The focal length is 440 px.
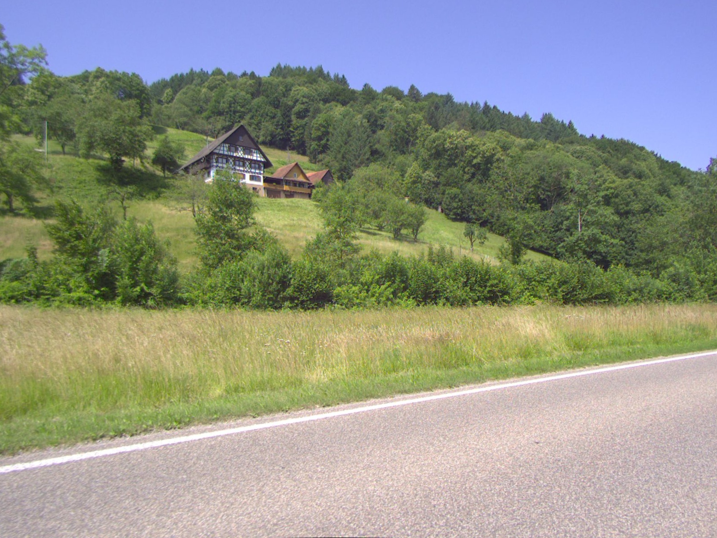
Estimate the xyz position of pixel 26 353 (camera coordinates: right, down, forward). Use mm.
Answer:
(-4690, 1139, 6050)

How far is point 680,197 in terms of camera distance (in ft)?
160

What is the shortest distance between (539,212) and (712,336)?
1545 inches

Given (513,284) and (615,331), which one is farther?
(513,284)

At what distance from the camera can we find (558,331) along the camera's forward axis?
33.6ft

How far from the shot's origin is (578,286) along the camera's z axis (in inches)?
1334

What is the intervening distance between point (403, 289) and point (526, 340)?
21862 millimetres

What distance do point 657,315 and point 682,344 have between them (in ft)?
4.11

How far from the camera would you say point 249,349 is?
703 centimetres

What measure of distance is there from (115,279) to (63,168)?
2541 inches

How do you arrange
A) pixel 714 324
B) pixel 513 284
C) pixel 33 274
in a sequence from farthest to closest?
pixel 513 284 > pixel 33 274 > pixel 714 324

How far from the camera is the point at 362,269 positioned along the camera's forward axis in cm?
3049

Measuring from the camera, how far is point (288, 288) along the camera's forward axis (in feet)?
88.1

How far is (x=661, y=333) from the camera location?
11977mm

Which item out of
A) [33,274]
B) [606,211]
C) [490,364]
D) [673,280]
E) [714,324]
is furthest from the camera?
[606,211]

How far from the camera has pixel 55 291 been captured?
23.8 metres

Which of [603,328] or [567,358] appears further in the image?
[603,328]

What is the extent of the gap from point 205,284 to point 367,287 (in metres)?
10.5

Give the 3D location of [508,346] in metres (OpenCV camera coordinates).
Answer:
(2.99, 1.48, 8.91)

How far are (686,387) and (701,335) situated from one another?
28.3 feet

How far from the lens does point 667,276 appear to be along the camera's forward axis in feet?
123

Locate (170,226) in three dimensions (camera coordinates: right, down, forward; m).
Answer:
(-25.79, -5.61, 59.50)
